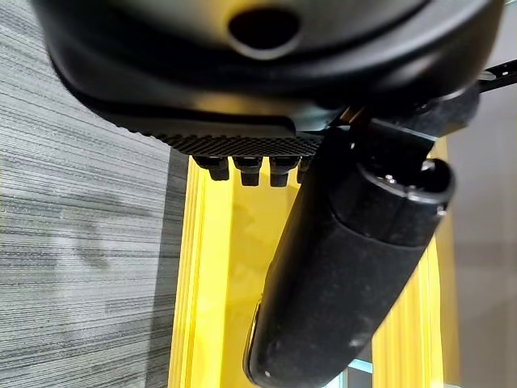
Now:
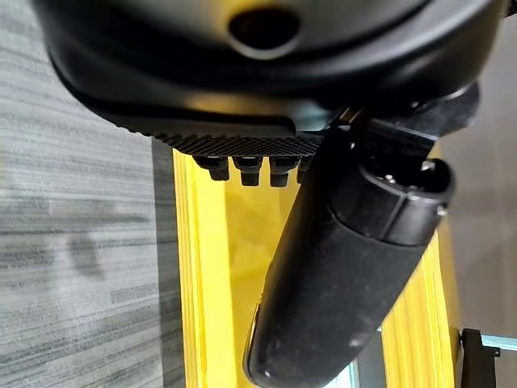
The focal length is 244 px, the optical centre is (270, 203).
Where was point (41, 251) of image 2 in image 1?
[45, 253]
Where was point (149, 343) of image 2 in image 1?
[135, 358]
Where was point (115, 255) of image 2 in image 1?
[115, 264]
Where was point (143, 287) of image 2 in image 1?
[138, 299]
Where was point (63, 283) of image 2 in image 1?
[61, 287]
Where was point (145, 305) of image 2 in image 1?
[137, 319]
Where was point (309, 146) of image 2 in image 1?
on the gripper
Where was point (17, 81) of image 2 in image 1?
[50, 88]
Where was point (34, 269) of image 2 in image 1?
[35, 270]
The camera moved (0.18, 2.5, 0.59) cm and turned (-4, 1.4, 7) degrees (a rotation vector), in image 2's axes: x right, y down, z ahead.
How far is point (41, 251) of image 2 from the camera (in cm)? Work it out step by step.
Match in image 1: (45, 253)
Lens distortion: small
With the camera's turn undone = (45, 253) rotated by (4, -1.4, -7) degrees = (44, 264)
Parallax in y = 264 - 251 = 13 px
Pixels from centre = 264 - 203 = 61 px
Depth = (focal length * move down - pixels from centre * move ahead) / parallax = (244 * 2.5 - 61 * 0.59) / 13 = (610 - 35.99) / 13 = 574.01 / 13 = 44.2 cm
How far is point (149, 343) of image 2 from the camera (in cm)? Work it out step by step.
Match in image 1: (135, 358)
Lens distortion: small
With the camera's turn undone = (135, 358) rotated by (4, -1.4, -7) degrees = (152, 352)
Parallax in y = 352 - 343 = 9 px, too small to triangulate
Depth by eye ~ 56.6 cm
